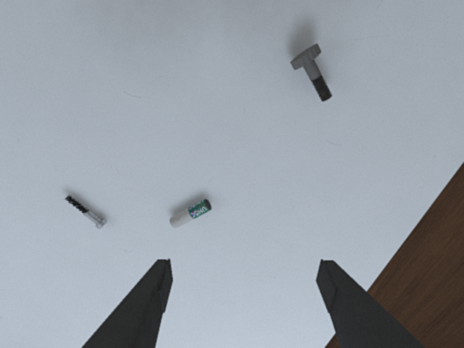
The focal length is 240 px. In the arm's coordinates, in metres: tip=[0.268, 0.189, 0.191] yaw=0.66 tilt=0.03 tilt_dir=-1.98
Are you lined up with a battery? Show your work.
Battery: pixel (190, 213)
Where the gripper would land: (241, 170)
Offset right in the image ≈ -0.055 m
Offset up in the image ≈ -0.048 m
Image right, in the arm's axes = (cos(yaw), sin(yaw)) = (cos(0.66), sin(0.66)) = (0.790, 0.613)
Image up, in the arm's axes = (-sin(yaw), cos(yaw)) = (-0.613, 0.790)
Move = offset right × image right + offset up × image up = -0.055 × (0.790, 0.613) + (-0.048) × (-0.613, 0.790) = (-0.014, -0.072) m
New position = tip + move = (0.268, 0.189) + (-0.014, -0.072) = (0.254, 0.117) m
Distance to move = √((-0.014)² + (-0.072)²) = 0.073 m
Lined up (within 0.02 m)? 0.073 ≥ 0.02, so no
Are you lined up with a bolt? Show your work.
Bolt: pixel (313, 70)
Where the gripper would land: (241, 170)
Offset right in the image ≈ 0.054 m
Offset up in the image ≈ 0.101 m
Image right, in the arm's axes = (cos(yaw), sin(yaw)) = (cos(0.66), sin(0.66)) = (0.790, 0.613)
Image up, in the arm's axes = (-sin(yaw), cos(yaw)) = (-0.613, 0.790)
Move = offset right × image right + offset up × image up = 0.054 × (0.790, 0.613) + 0.101 × (-0.613, 0.790) = (-0.019, 0.113) m
New position = tip + move = (0.268, 0.189) + (-0.019, 0.113) = (0.249, 0.302) m
Distance to move = √((-0.019)² + 0.113²) = 0.115 m
Lined up (within 0.02 m)? 0.115 ≥ 0.02, so no
